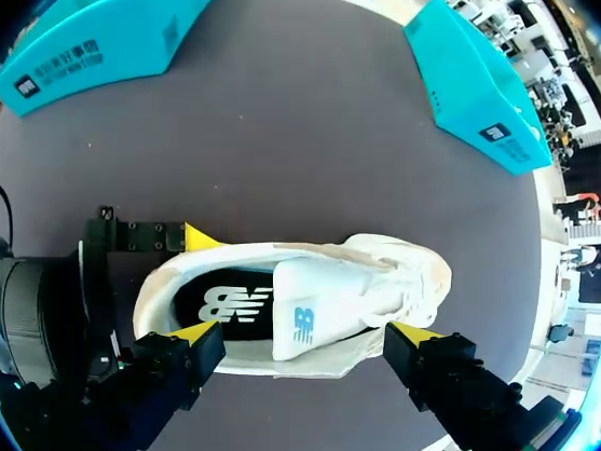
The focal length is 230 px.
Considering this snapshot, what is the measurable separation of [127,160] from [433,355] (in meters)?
0.289

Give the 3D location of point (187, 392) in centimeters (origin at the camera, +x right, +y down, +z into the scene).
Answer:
(-4.2, 6.0, 5.8)

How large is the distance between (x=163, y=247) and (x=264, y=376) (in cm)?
16.6

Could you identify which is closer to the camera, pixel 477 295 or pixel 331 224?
pixel 331 224

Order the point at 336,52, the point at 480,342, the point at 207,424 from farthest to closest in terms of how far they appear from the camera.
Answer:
the point at 480,342
the point at 336,52
the point at 207,424

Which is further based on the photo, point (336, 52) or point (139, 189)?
point (336, 52)

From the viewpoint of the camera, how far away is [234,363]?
4.76 inches

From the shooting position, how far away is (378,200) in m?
0.256

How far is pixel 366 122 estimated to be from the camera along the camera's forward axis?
26.6 centimetres

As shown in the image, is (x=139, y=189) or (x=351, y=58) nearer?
(x=139, y=189)

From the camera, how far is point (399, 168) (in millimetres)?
271

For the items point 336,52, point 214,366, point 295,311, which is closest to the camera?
point 214,366

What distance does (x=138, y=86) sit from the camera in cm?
19.1

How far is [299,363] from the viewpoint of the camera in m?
0.119

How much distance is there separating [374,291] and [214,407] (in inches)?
8.49

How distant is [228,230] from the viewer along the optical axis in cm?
20.8

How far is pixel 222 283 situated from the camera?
163mm

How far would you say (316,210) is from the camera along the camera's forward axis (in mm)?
233

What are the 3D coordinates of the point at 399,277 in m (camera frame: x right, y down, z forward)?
(0.073, 0.038, 0.153)

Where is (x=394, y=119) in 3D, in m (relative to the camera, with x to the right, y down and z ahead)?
(0.132, -0.154, 0.281)

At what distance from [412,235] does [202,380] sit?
10.70 inches

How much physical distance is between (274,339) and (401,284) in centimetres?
10.3

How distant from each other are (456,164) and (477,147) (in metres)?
0.101
